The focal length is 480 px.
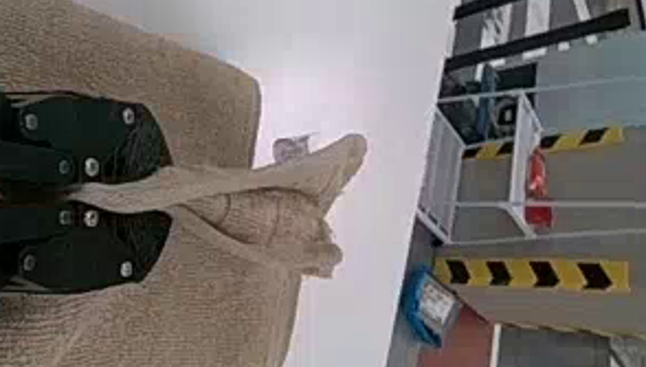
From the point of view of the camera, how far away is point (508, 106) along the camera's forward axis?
243.2 centimetres

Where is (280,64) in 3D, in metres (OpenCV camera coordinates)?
(-0.033, -0.093, 0.375)

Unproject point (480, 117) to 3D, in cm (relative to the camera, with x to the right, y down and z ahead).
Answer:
(81.0, -34.0, 244.4)

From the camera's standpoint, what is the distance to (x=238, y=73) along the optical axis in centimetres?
31.5

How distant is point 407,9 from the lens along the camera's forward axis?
0.543 m

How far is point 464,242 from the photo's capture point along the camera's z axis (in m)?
2.166

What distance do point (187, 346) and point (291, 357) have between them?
11.0 centimetres

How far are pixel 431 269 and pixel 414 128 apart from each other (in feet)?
5.988

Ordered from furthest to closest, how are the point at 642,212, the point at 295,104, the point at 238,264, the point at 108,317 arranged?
the point at 642,212 > the point at 295,104 > the point at 238,264 > the point at 108,317

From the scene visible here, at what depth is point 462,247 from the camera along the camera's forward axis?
2.174 m

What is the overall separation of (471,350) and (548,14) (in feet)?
10.321

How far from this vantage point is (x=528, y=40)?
1.912 m

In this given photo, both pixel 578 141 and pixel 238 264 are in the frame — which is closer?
pixel 238 264

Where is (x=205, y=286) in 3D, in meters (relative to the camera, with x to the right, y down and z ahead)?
(-0.069, 0.060, 0.279)

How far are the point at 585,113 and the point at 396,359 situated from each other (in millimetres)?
1386

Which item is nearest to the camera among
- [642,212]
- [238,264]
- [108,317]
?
[108,317]

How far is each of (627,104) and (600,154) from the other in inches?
9.94

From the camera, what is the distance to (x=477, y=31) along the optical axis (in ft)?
8.822

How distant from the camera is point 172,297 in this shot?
0.265 m

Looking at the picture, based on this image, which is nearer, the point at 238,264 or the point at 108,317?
the point at 108,317

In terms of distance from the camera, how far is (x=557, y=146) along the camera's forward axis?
2.164 meters

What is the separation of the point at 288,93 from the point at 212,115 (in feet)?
0.320

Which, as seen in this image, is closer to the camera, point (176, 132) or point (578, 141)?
point (176, 132)
